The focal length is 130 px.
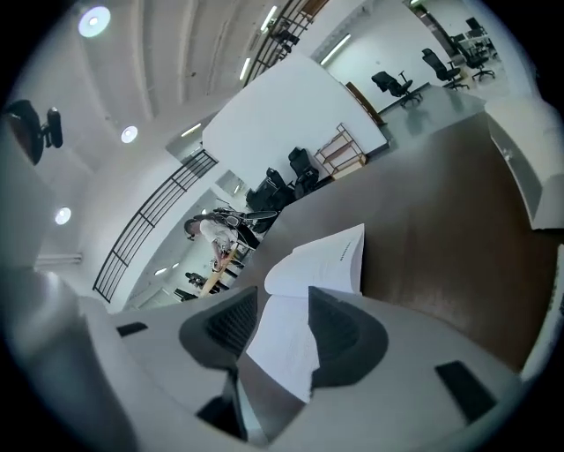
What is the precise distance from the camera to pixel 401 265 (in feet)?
0.551

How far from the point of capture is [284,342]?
226 millimetres

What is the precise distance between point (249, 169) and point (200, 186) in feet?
5.894

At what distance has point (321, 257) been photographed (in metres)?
0.294

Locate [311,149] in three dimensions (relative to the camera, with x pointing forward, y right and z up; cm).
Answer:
(251.4, 61.3, 154.0)

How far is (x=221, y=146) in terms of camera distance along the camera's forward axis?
3727mm

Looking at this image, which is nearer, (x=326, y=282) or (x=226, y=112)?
(x=326, y=282)

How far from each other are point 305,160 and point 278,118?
104.9cm

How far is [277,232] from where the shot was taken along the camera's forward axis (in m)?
0.784

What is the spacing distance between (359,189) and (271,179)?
279.1 centimetres

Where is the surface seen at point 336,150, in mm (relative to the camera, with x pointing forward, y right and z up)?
(2239, 1032, 1395)

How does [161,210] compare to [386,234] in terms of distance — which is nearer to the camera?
[386,234]

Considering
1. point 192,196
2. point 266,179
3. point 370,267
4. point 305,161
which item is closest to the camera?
point 370,267

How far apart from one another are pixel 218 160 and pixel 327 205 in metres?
5.138

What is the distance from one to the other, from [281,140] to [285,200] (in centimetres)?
136.7

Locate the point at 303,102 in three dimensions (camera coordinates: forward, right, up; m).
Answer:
(1.860, 0.384, 2.149)

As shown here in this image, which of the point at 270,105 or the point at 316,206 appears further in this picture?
the point at 270,105

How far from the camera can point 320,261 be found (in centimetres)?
27.6

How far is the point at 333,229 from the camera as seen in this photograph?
0.386 metres

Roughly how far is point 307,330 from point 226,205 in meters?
4.004

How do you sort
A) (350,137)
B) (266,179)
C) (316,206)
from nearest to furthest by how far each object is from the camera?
1. (316,206)
2. (350,137)
3. (266,179)

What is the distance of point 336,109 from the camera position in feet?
5.595

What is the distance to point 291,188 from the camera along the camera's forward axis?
2821 millimetres
